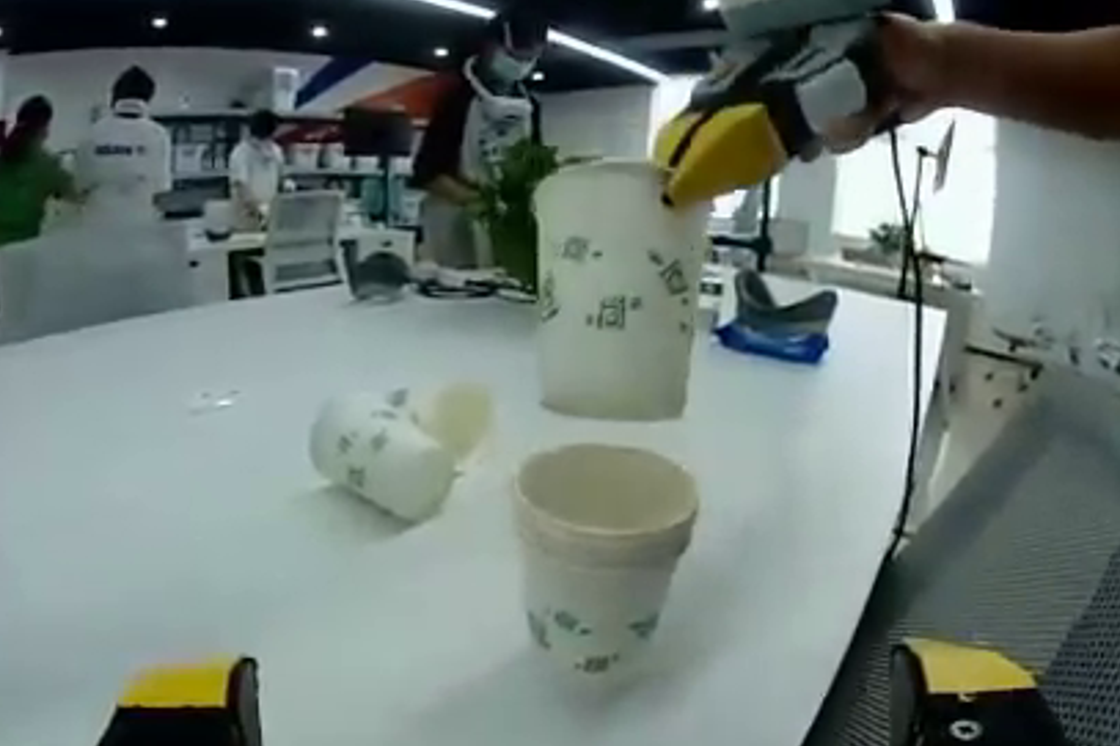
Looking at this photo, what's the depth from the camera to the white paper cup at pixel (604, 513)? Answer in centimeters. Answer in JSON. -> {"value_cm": 24.4}
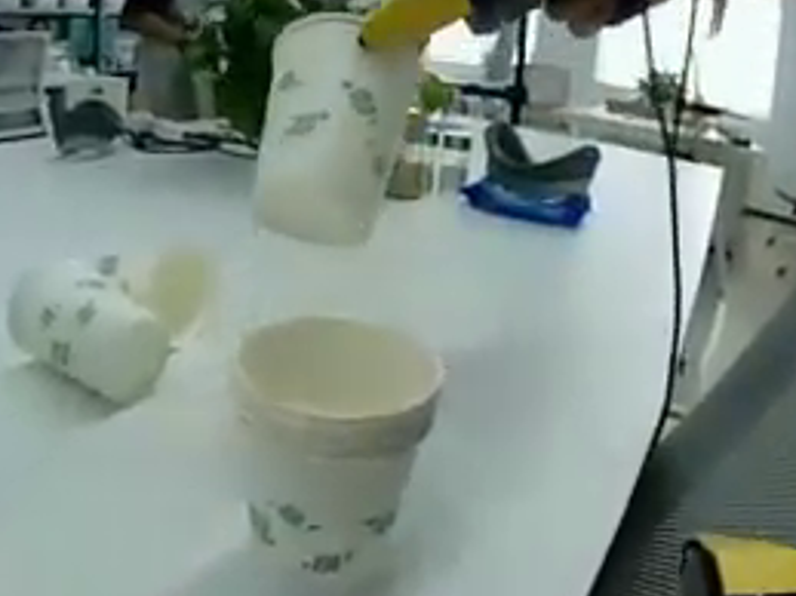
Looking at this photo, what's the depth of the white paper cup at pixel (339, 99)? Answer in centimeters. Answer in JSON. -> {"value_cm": 26.2}
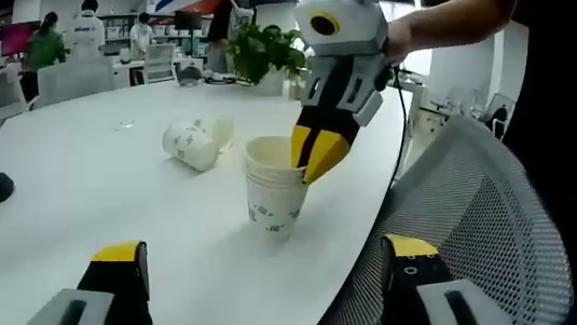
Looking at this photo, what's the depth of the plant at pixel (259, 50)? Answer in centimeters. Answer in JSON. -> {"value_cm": 80.3}
